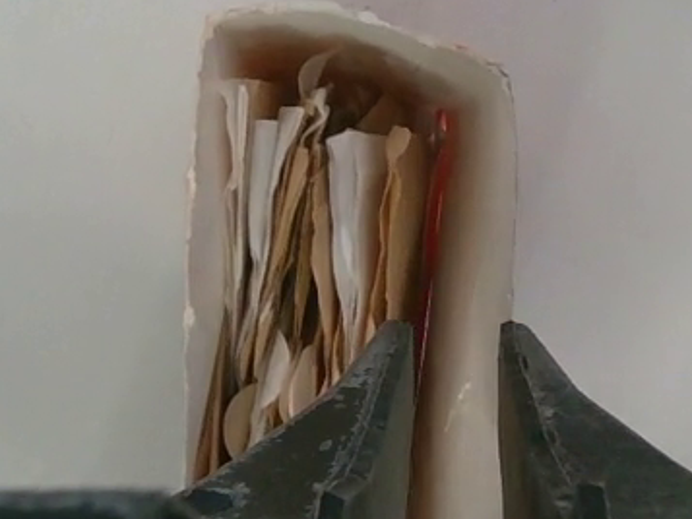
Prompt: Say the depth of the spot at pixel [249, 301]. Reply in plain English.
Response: Along the camera's viewing axis, the spot at pixel [249, 301] is 168mm out.

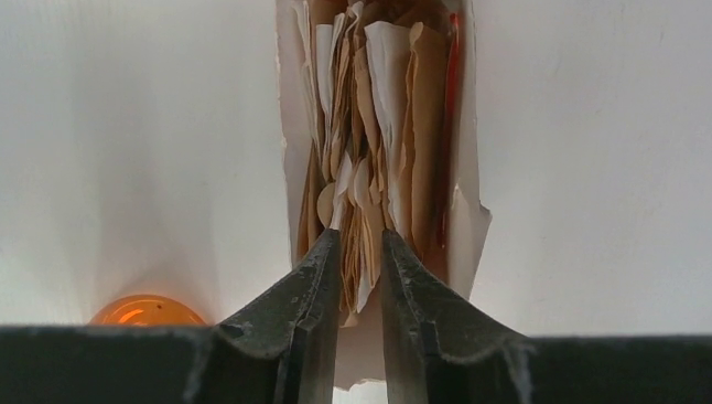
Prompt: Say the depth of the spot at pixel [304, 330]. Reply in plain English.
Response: Along the camera's viewing axis, the spot at pixel [304, 330] is 75mm out.

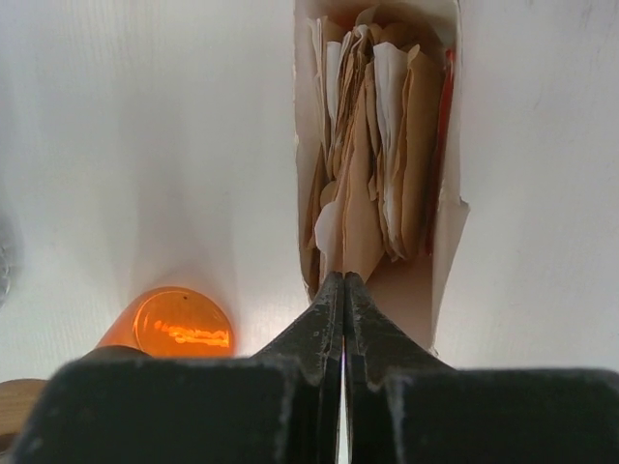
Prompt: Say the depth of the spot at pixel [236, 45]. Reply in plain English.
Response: Along the camera's viewing axis, the spot at pixel [236, 45] is 273mm out.

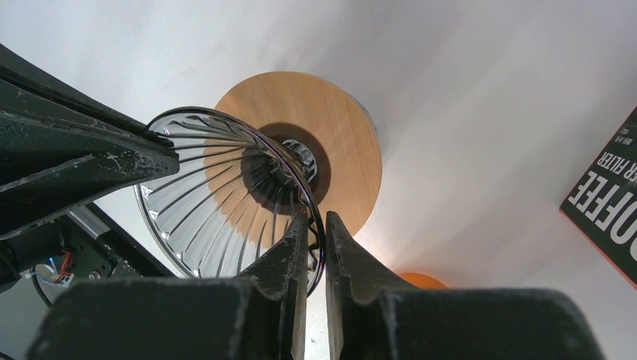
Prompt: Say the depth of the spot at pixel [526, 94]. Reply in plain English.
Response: Along the camera's viewing axis, the spot at pixel [526, 94] is 246mm out.

